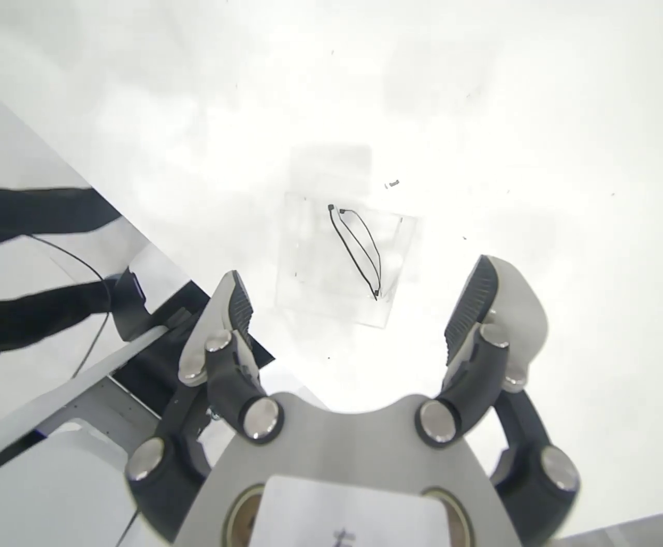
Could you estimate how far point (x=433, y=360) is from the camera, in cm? Estimated at 23.9 centimetres.
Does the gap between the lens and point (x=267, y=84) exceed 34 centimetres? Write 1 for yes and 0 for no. 0
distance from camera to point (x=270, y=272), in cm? 22.3 centimetres from the camera.
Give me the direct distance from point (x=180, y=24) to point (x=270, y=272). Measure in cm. approx 19.6 centimetres
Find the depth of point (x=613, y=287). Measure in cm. Roughly 20.0 centimetres.
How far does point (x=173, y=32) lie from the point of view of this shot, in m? The depth is 0.167 metres.
